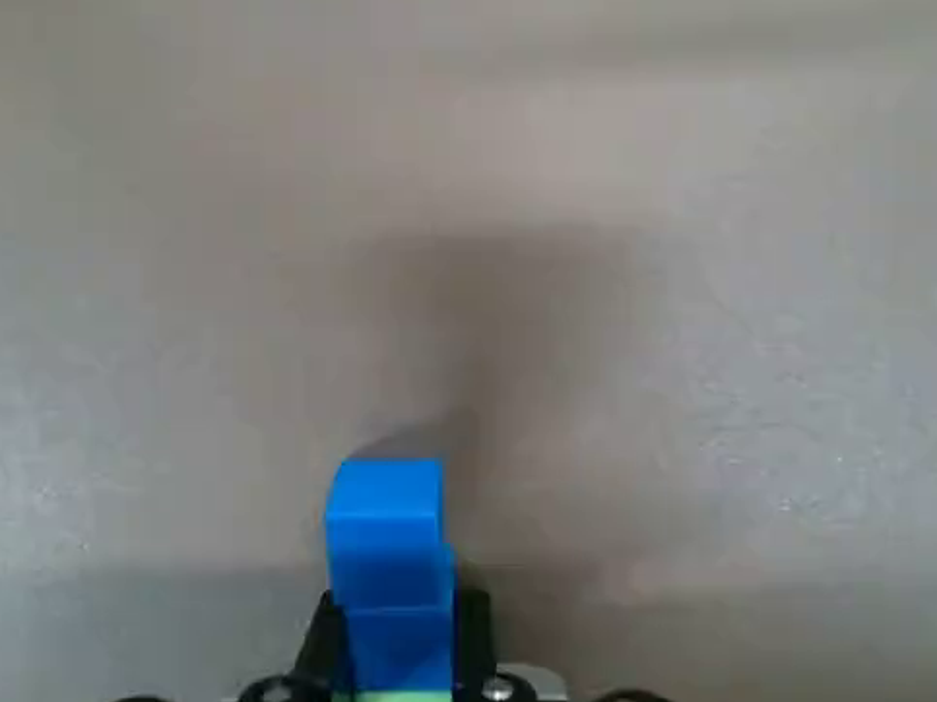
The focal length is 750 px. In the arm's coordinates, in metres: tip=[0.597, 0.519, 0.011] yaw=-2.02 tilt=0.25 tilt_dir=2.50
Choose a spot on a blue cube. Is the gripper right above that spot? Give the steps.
Blue cube: pixel (390, 516)
Spot straight below the gripper: (411, 623)
Offset right in the picture ≈ 0.000 m
Offset up in the picture ≈ 0.041 m
Picture right, in the arm's axes = (cos(yaw), sin(yaw)) = (cos(-2.02), sin(-2.02)) = (-0.434, -0.901)
Picture up, in the arm's axes = (-sin(yaw), cos(yaw)) = (0.901, -0.434)
Move = offset right × picture right + offset up × picture up = 0.000 × (-0.434, -0.901) + 0.041 × (0.901, -0.434) = (0.037, -0.018) m
Goal = tip + move = (0.597, 0.519) + (0.037, -0.018) = (0.634, 0.501) m
Distance to move = √(0.037² + (-0.018)²) = 0.041 m
Lined up (within 0.02 m)? 0.041 ≥ 0.02, so no
